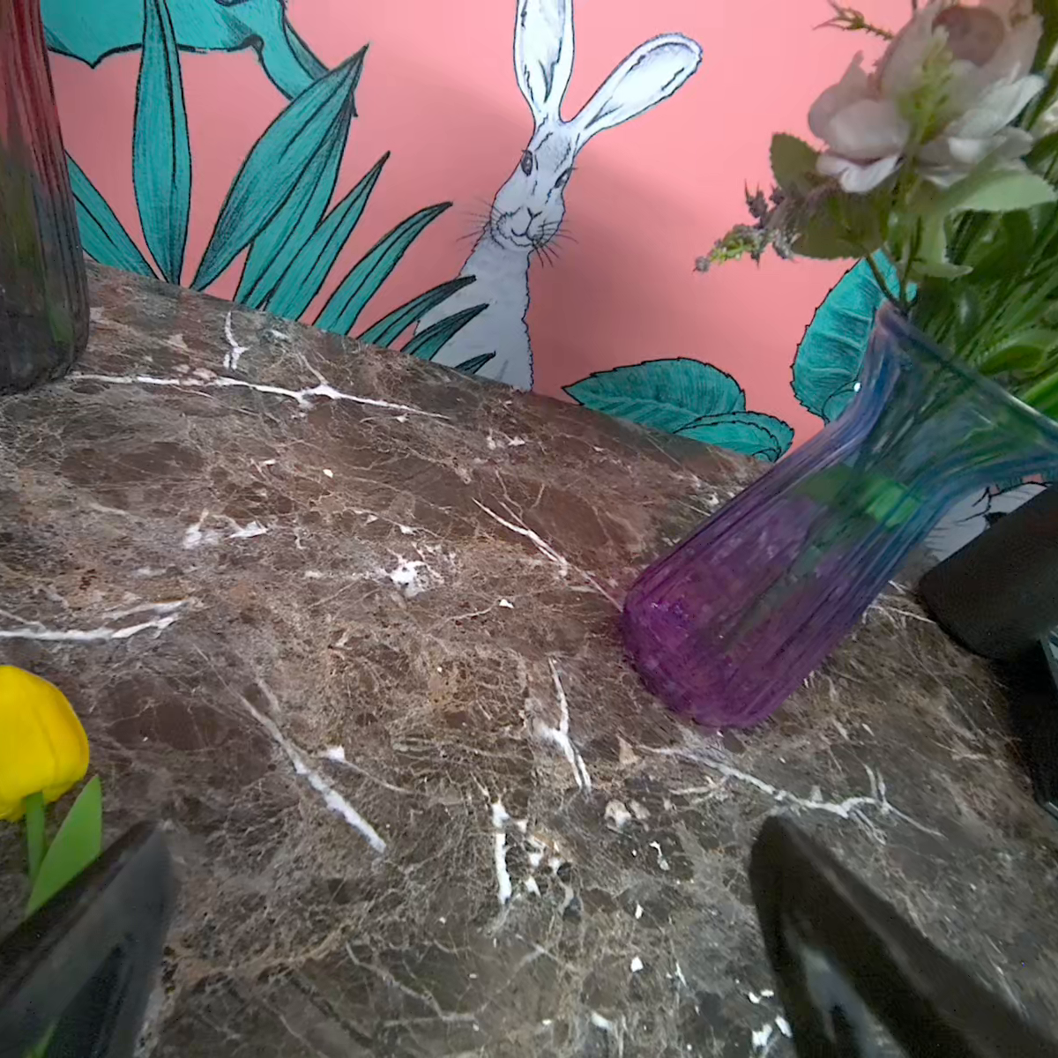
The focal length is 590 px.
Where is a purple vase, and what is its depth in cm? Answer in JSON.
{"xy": [738, 611], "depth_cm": 31.7}
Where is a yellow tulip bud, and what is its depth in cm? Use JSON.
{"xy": [21, 743], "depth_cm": 18.7}
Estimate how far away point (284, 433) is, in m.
0.389
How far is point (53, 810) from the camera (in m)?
0.197
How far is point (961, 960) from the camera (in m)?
0.320
